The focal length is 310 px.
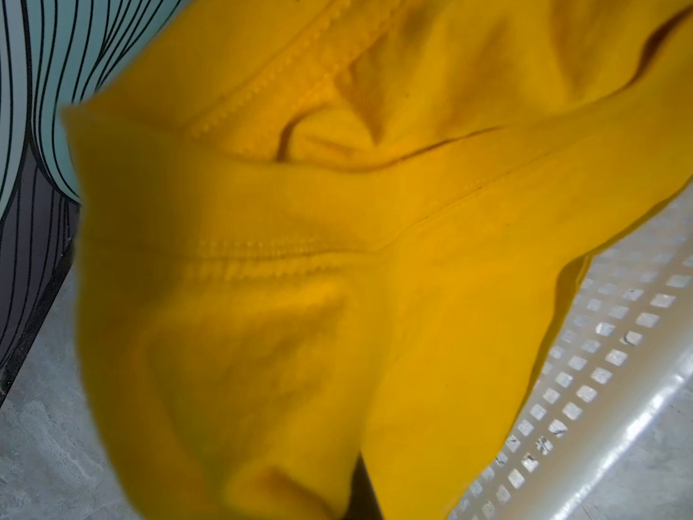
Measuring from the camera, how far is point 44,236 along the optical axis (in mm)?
283

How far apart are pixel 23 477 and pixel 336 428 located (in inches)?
17.47

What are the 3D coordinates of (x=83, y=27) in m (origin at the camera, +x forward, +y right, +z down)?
(0.227, -0.207, -0.171)

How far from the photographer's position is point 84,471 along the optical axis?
0.950 feet

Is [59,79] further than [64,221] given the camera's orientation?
No

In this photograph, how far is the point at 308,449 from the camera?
0.078 m

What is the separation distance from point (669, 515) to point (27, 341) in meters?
0.590

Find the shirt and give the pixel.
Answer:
[309, 274]

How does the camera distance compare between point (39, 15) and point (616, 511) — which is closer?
point (39, 15)

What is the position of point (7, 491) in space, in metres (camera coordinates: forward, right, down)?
(0.301, -0.374, 0.238)

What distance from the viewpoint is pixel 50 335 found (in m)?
0.298

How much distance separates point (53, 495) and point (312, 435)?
413mm

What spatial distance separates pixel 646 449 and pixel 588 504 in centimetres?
5.5

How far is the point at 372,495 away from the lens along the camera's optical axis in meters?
0.068

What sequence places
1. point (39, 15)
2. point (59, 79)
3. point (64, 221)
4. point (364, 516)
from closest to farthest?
point (364, 516), point (39, 15), point (59, 79), point (64, 221)

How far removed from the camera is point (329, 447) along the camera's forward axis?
8.0 cm

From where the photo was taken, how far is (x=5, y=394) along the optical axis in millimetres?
314

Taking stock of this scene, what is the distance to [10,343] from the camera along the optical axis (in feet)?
1.009
